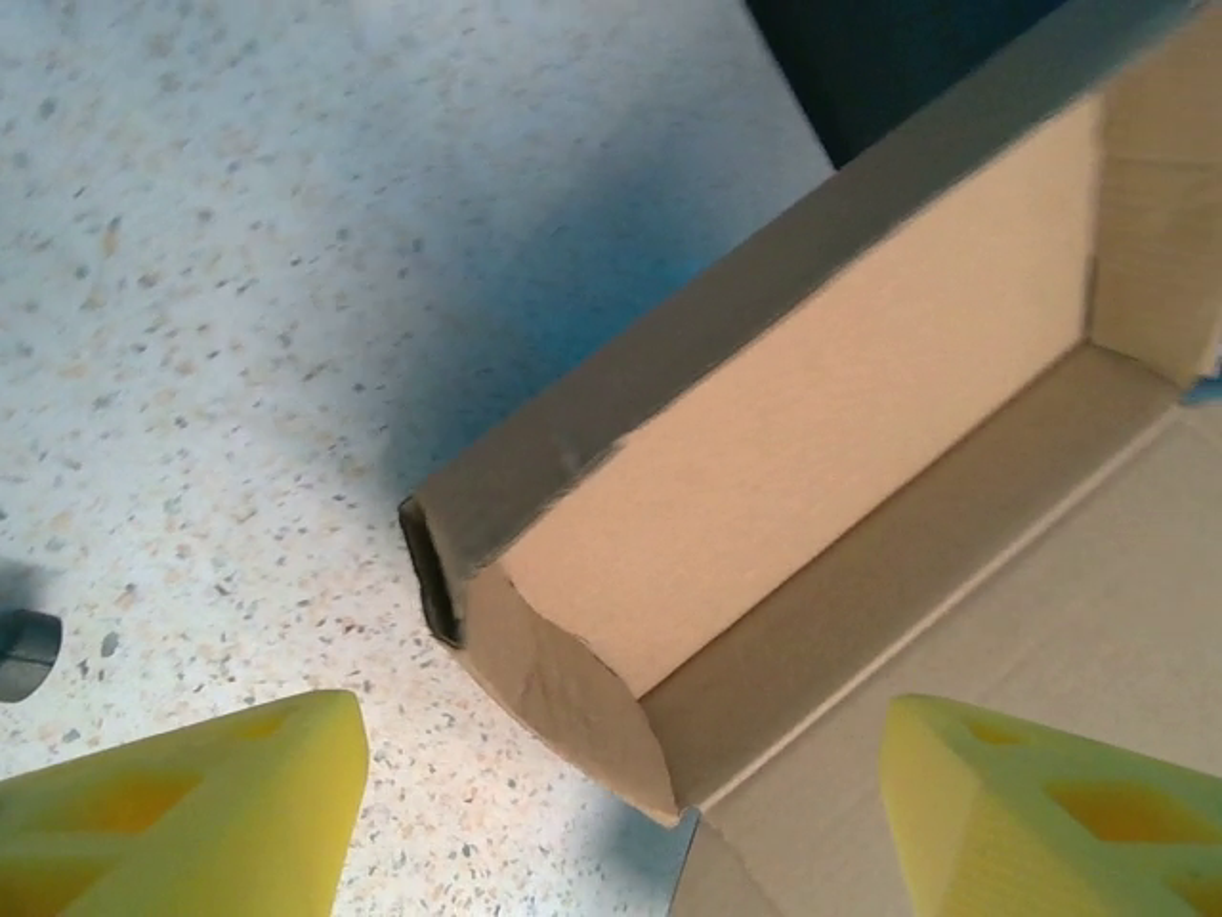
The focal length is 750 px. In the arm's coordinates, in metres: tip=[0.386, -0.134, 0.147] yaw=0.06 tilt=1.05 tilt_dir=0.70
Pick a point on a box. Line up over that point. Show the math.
Box: pixel (898, 457)
Going straight down, the gripper lands at: (153, 626)
Offset right in the image ≈ 0.242 m
Offset up in the image ≈ 0.050 m
Image right, in the arm's axes = (cos(yaw), sin(yaw)) = (cos(0.06), sin(0.06)) = (0.998, 0.060)
Image up, in the arm's axes = (-sin(yaw), cos(yaw)) = (-0.060, 0.998)
Move = offset right × image right + offset up × image up = 0.242 × (0.998, 0.060) + 0.050 × (-0.060, 0.998) = (0.239, 0.064) m
New position = tip + move = (0.386, -0.134) + (0.239, 0.064) = (0.625, -0.070) m
Length of the move = √(0.239² + 0.064²) = 0.247 m
Lined up before the move (within 0.02 m)? 0.247 ≥ 0.02, so no
